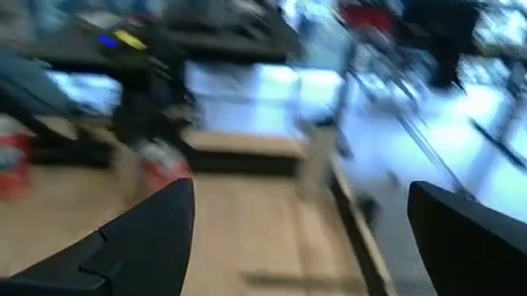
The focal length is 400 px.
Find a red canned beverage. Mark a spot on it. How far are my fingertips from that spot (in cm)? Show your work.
Where the fingertips would meet: pixel (312, 194), depth ~ 10.9 cm
Red canned beverage: pixel (0, 140), depth ~ 60.4 cm
Forward = object depth - fingertip depth = 60.4 - 10.9 = 49.5 cm
Right of the fingertips ~ -42.6 cm
Down from the fingertips ~ 0.3 cm
Distance = sqrt(forward**2 + right**2 + down**2) = sqrt(49.5**2 + (-42.6)**2 + 0.3**2) = 65.3 cm
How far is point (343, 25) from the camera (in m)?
2.796
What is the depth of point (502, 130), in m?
3.075
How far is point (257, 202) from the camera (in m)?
0.742
